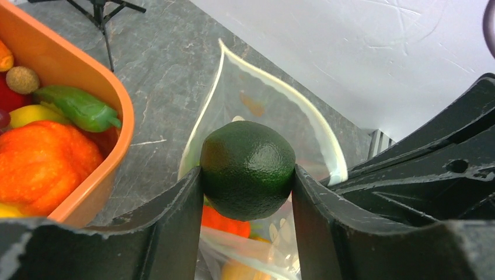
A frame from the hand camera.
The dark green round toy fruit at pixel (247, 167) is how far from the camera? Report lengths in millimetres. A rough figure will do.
119 mm

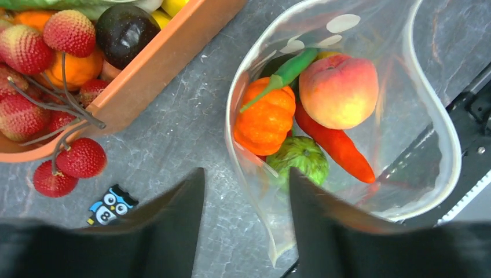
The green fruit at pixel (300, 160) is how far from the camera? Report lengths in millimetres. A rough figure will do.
278 mm

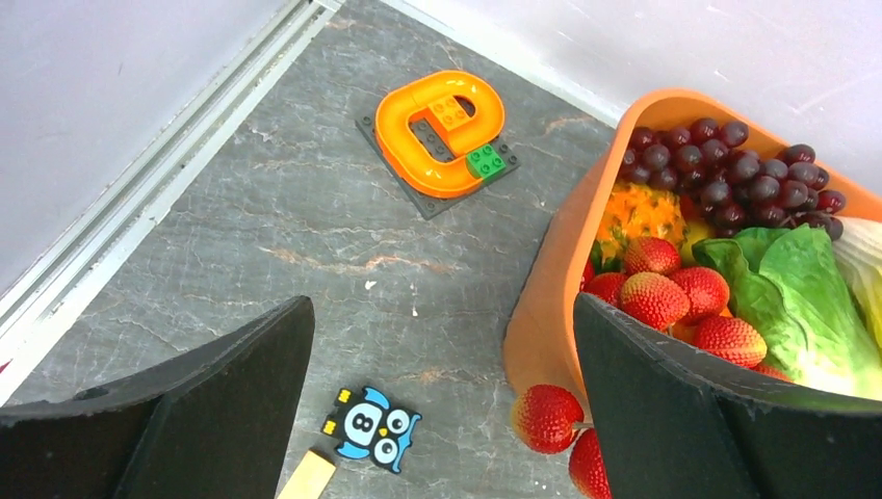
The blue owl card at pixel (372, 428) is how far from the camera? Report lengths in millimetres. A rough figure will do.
347 mm

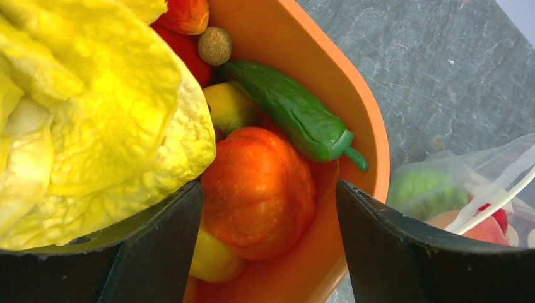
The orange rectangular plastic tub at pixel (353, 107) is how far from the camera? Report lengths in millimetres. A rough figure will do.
156 mm

